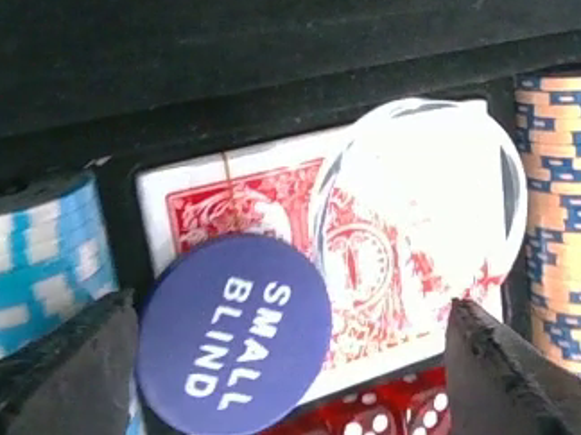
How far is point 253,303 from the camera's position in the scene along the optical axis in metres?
0.17

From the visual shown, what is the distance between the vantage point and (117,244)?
6.53 inches

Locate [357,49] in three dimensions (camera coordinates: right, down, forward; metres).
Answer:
(0.013, -0.032, 0.145)

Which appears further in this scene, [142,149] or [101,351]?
[142,149]

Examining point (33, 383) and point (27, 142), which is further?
point (27, 142)

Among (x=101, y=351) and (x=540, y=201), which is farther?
(x=540, y=201)

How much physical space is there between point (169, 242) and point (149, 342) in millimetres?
22

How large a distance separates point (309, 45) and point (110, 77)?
3.7cm

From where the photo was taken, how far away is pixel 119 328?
0.447 ft

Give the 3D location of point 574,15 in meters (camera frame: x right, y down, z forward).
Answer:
(0.062, -0.044, 0.164)

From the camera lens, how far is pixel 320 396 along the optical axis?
0.659 feet

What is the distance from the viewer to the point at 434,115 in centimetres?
18.4

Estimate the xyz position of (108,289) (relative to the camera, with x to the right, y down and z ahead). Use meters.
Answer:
(-0.036, 0.014, 0.155)

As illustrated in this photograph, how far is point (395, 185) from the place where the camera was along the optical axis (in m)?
0.18

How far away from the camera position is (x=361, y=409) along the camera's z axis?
0.661 ft

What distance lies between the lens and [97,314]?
0.438 feet

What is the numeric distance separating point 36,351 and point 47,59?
4.6 centimetres

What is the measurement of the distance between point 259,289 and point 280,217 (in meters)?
0.02

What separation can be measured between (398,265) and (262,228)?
0.120ft

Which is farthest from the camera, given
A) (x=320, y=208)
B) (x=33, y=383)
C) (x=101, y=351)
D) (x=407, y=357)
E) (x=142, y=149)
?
(x=407, y=357)

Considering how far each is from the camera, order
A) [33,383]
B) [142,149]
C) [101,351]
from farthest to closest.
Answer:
[142,149]
[101,351]
[33,383]

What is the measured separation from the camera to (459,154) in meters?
0.19

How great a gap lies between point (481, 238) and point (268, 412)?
6.9 cm
